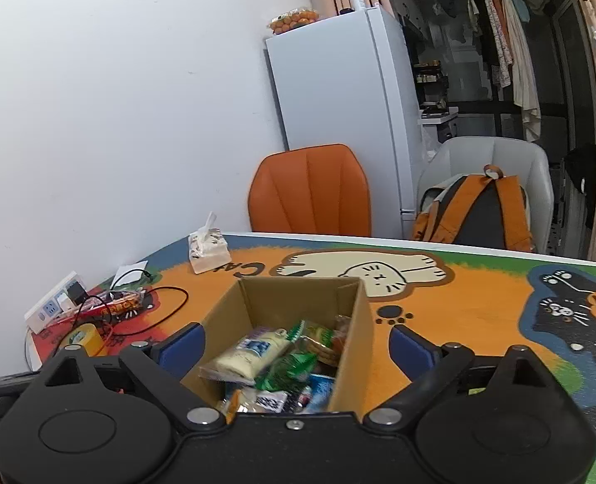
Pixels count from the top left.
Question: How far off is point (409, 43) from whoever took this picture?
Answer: It's about 2232 millimeters away.

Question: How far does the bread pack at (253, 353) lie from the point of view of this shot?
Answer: Depth: 304 millimeters.

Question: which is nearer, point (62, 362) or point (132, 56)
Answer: Going with point (62, 362).

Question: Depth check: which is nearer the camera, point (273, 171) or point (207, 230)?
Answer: Looks like point (207, 230).

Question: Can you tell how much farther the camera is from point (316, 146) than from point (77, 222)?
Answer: Depth difference is 553 millimeters.

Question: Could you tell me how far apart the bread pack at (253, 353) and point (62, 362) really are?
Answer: I get 249 millimeters.

